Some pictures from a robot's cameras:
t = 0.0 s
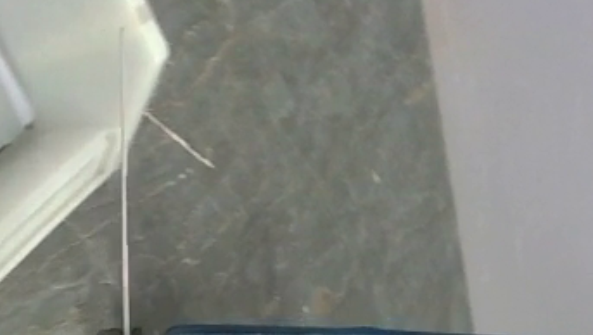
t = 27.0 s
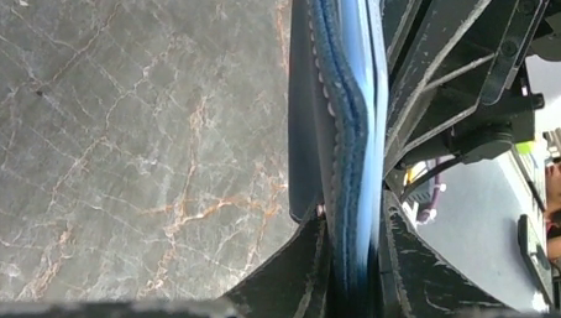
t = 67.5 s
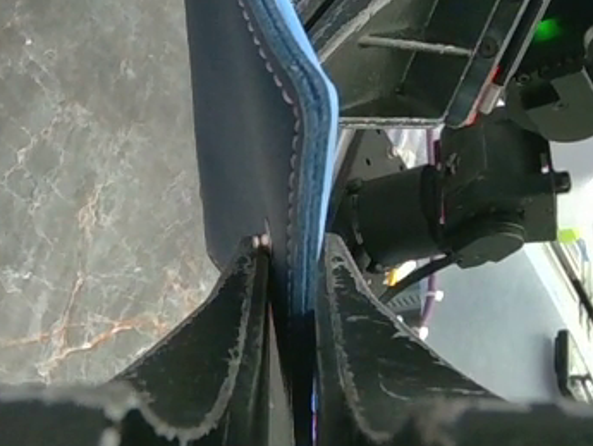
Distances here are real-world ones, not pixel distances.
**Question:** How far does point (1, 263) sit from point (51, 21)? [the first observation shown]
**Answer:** roughly 9.4 cm

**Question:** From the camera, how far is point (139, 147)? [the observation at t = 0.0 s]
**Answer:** roughly 36.7 cm

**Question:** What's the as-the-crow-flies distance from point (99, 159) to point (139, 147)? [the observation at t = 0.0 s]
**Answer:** roughly 7.7 cm

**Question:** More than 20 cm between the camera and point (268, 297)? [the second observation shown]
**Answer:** no

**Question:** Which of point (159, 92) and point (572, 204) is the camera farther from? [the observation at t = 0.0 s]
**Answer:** point (572, 204)

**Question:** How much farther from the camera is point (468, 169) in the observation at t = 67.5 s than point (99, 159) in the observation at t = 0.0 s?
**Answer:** 15.5 cm

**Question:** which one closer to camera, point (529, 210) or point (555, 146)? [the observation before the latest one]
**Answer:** point (529, 210)

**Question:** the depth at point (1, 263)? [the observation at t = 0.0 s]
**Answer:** roughly 24.2 cm

